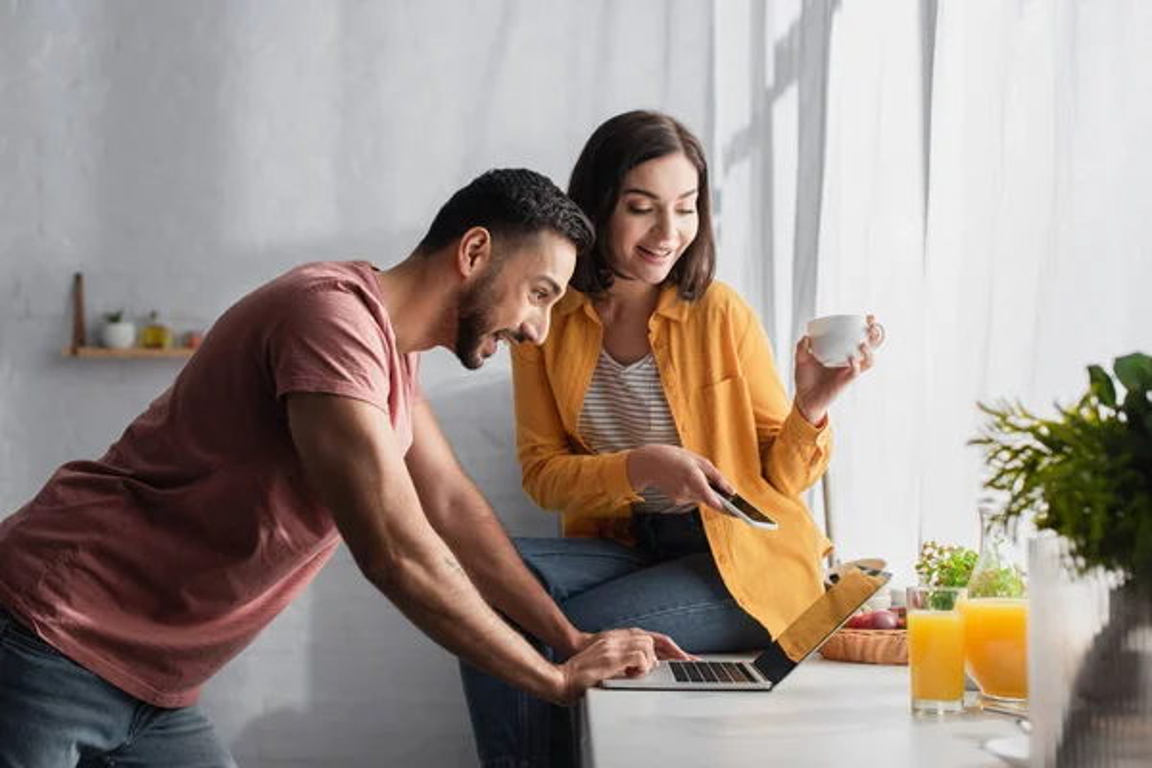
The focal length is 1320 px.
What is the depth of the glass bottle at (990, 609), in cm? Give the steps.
Edges: (988, 507), (988, 705)
Physical size: about 20.7 cm
Size in pixels = 705 - 507 = 198 px
Distance = focal length * physical size / size in pixels = 1320 * 20.7 / 198 = 138.0 cm
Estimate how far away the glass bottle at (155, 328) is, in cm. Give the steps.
Edges: (155, 310), (155, 349)
Physical size: about 11.2 cm
Size in pixels = 349 - 310 = 39 px
Distance = focal length * physical size / size in pixels = 1320 * 11.2 / 39 = 379.1 cm
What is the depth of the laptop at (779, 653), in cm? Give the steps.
Edges: (626, 690), (884, 570)
Physical size: about 34.9 cm
Size in pixels = sqrt((884 - 626)^2 + (690 - 570)^2) = 285 px
Distance = focal length * physical size / size in pixels = 1320 * 34.9 / 285 = 161.6 cm
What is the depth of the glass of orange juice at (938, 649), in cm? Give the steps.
Edges: (932, 587), (938, 713)
Physical size: about 13.3 cm
Size in pixels = sqrt((938 - 932)^2 + (713 - 587)^2) = 126 px
Distance = focal length * physical size / size in pixels = 1320 * 13.3 / 126 = 139.3 cm
